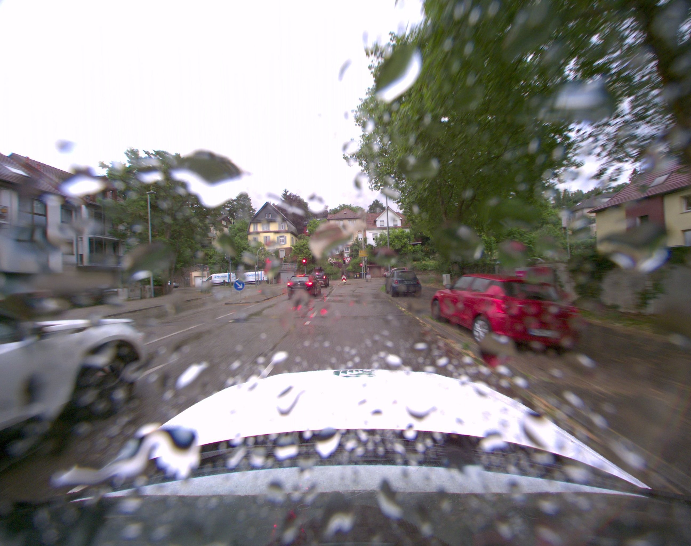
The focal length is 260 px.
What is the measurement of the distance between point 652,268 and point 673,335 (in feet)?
11.1

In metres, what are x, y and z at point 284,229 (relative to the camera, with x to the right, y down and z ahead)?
(-15.28, -9.58, 59.73)

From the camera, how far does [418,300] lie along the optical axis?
40.5 ft

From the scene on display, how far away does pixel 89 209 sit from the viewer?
79.1ft

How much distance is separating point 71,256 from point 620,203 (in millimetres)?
53892

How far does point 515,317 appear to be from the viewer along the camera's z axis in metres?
4.72

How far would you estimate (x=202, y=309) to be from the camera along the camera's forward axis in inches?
503

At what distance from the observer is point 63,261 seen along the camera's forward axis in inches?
841

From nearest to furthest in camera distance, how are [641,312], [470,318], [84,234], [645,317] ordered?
[470,318] → [645,317] → [641,312] → [84,234]

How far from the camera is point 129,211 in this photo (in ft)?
77.6

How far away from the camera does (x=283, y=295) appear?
17.6 m

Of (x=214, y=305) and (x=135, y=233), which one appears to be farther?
(x=135, y=233)

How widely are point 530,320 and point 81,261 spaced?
33474 millimetres

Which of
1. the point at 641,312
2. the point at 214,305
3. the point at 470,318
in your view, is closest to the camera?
the point at 470,318

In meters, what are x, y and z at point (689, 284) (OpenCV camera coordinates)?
(9.44, 0.36, 7.20)

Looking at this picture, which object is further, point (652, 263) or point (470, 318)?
point (652, 263)

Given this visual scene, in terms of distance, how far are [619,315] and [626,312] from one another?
2.43 ft

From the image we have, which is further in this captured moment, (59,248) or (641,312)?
(59,248)

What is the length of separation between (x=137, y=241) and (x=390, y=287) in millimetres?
24152

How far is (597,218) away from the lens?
100ft

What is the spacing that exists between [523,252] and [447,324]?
77.0ft

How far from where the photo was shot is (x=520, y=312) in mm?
4742

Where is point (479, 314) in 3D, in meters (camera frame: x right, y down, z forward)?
(2.41, 0.80, 4.83)
